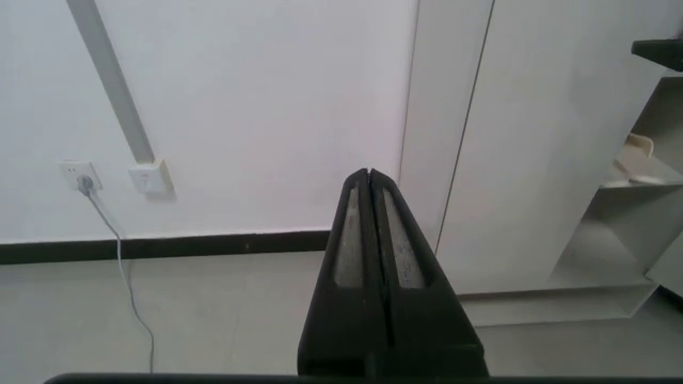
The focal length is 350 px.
(1) What's the depth to the spot at pixel [185, 283]? Roughly is fine.
Solution: 81cm
(2) What's the depth to the spot at pixel [536, 222]? Roughly is fine.
Solution: 55cm
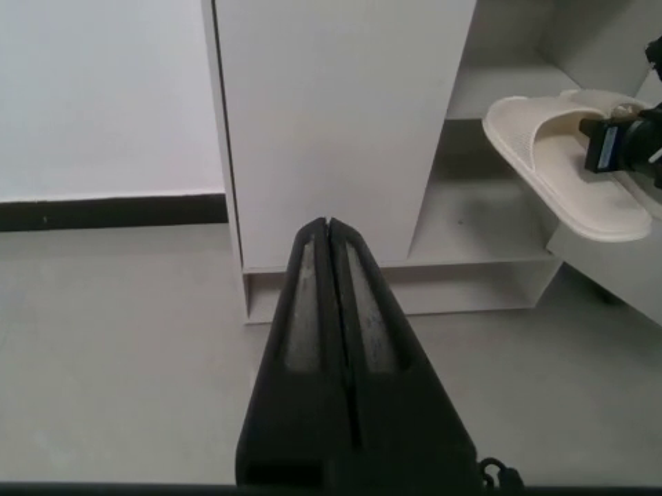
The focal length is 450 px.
(3) What's the depth to the spot at pixel [248, 113]? Roughly is fine.
Solution: 45cm
(4) What's the depth to the spot at pixel [577, 343]? Roughly is fine.
Solution: 76cm
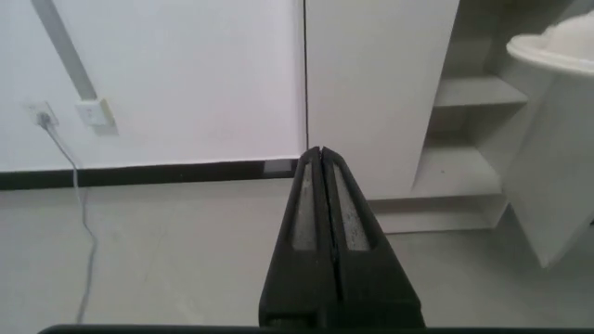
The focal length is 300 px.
(5) What's the depth to the spot at pixel [264, 199]? Roughly is fine.
Solution: 86cm
(6) What's the depth to the spot at pixel [555, 219]? Roughly is fine.
Solution: 53cm
